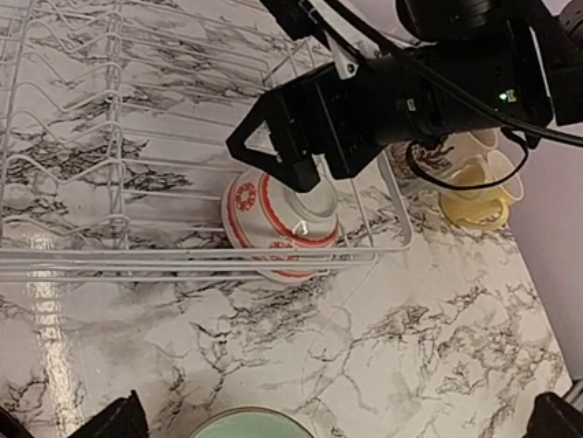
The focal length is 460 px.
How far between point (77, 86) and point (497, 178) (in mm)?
498

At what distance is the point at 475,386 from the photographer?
1.658ft

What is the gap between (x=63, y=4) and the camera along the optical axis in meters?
0.42

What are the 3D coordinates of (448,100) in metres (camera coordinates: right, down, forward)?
(0.084, -0.064, 0.233)

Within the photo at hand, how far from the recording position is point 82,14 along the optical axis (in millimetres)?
433

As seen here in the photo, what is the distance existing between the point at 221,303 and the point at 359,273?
0.17 metres

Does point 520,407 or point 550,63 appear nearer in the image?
point 550,63

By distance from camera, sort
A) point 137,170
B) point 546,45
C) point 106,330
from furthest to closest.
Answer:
point 137,170 → point 106,330 → point 546,45

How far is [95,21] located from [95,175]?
0.19 m

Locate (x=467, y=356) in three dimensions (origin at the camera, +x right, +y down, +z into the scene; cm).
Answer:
(21.2, 17.2, 52.2)

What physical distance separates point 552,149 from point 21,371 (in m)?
0.78

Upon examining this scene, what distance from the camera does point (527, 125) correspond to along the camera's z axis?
21.2cm

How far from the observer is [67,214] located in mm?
342

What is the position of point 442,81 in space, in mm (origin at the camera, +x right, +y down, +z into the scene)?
(79, -72, 227)

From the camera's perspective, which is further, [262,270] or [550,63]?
[262,270]

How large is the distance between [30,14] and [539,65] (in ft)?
1.52

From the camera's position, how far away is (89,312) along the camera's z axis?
1.049 feet

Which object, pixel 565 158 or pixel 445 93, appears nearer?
pixel 445 93

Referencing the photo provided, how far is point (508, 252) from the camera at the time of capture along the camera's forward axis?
0.69 m

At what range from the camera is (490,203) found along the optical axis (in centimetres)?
55.6

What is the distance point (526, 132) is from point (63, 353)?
32.7 cm

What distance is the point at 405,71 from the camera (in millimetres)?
248

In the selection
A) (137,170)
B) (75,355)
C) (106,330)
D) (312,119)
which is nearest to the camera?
(312,119)
